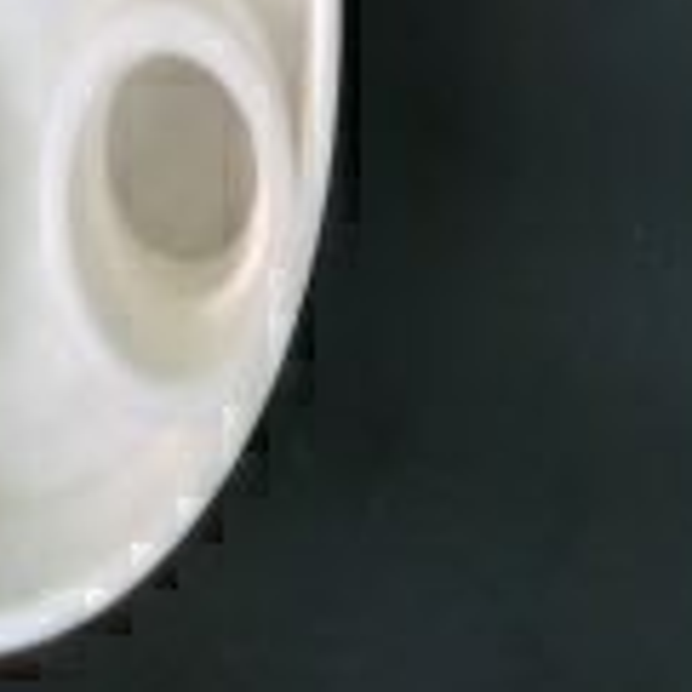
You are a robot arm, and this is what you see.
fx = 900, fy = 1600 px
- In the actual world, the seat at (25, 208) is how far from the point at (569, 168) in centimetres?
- 8.7 cm.
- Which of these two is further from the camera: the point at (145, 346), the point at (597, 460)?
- The point at (597, 460).
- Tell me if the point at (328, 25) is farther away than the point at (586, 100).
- Nope.
